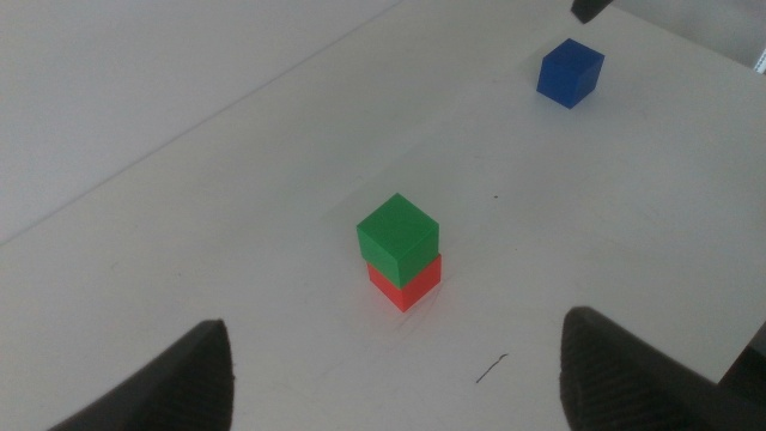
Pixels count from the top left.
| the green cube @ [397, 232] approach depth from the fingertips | 32 cm |
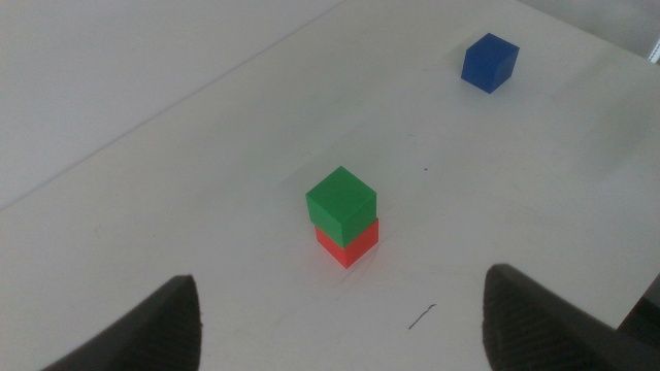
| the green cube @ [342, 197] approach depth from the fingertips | 32 cm |
